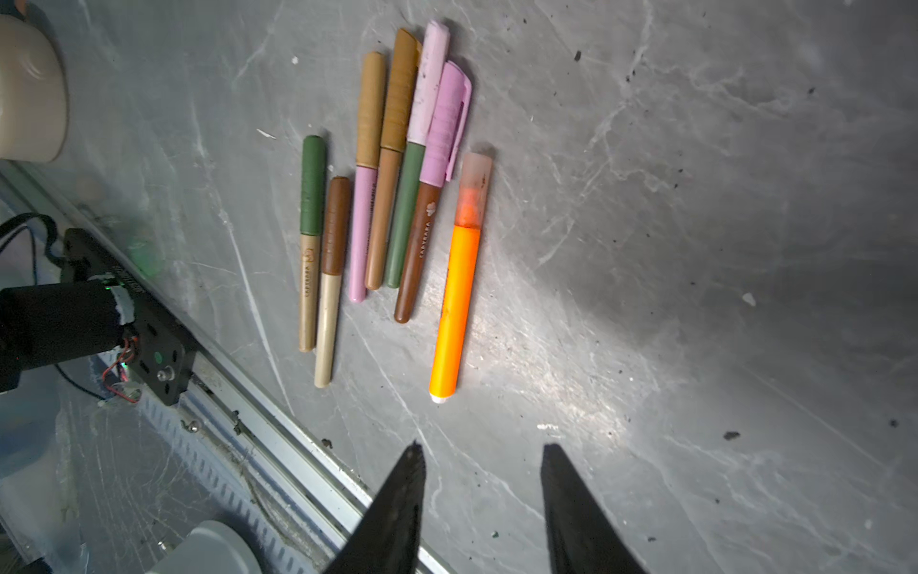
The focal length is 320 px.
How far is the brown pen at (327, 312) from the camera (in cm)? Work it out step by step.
True span ≈ 13.6 cm
Edge pixels: (321, 387), (340, 176)
Apparent span = √((340 − 321)² + (387 − 176)²) = 212 px
Depth = focal length × true span ÷ apparent span = 320 × 13.6 ÷ 212 = 20.5 cm
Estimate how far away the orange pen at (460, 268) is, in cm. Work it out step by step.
True span ≈ 13.1 cm
Edge pixels: (440, 403), (478, 154)
Apparent span = √((478 − 440)² + (403 − 154)²) = 252 px
Depth = focal length × true span ÷ apparent span = 320 × 13.1 ÷ 252 = 16.6 cm
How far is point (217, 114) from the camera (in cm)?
24.2
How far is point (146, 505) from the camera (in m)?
0.34
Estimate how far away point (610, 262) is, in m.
0.16
